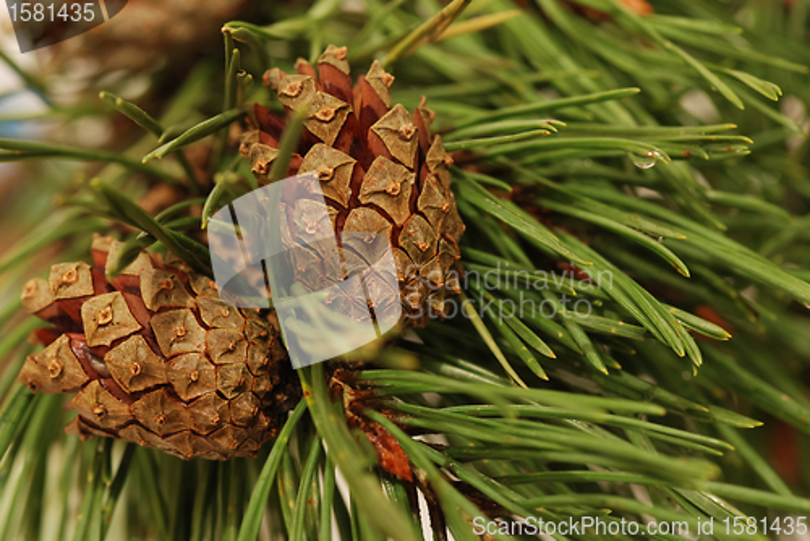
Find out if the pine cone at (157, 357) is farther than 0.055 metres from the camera Yes.
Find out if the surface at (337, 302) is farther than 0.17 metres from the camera No.
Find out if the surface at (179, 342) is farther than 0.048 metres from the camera Yes.
